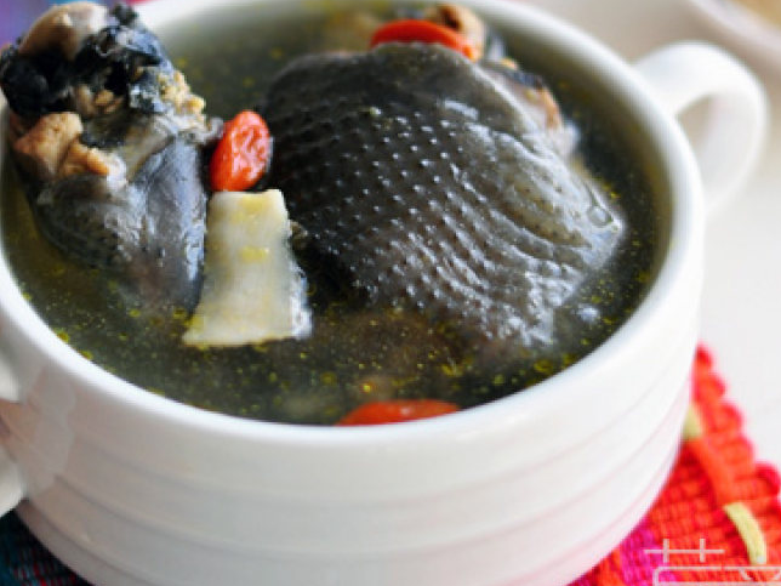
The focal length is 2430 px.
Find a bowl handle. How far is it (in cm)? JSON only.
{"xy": [723, 112], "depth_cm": 42.4}
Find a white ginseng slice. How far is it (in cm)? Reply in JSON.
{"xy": [248, 276], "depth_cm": 35.8}
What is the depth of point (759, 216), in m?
0.460
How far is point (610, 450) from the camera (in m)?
0.354
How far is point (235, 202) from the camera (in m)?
0.364
